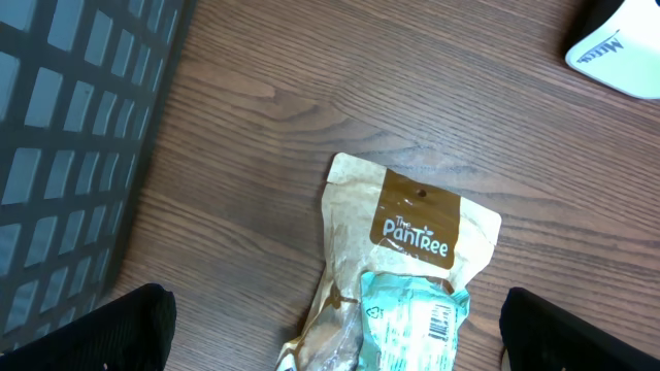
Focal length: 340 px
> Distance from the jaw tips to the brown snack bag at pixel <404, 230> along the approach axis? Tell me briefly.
Close to 0.145 m.
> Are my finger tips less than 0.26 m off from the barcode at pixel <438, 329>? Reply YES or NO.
YES
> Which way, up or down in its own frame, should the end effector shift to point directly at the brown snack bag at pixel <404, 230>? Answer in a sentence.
Move the gripper down.
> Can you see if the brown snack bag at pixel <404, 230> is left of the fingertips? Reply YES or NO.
NO
